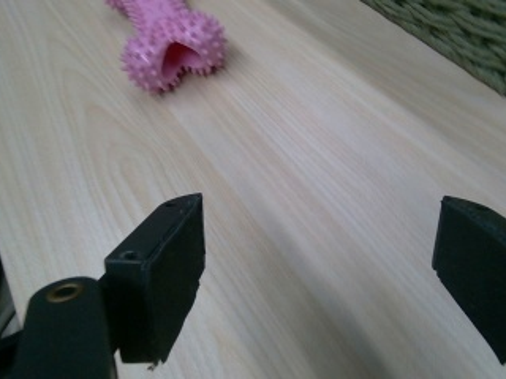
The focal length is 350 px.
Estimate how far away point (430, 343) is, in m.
0.124
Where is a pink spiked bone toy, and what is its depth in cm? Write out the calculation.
Position in the image: (177, 43)
Opposite edges: (127, 45), (223, 45)
Span in pixels = 223 − 127 = 96 px
Physical span ≈ 5.0 cm
Distance from the camera = focal length × physical span / span in pixels = 350 × 5.0 / 96 = 18.2 cm
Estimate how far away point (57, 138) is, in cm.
19.4
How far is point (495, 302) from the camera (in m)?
0.073
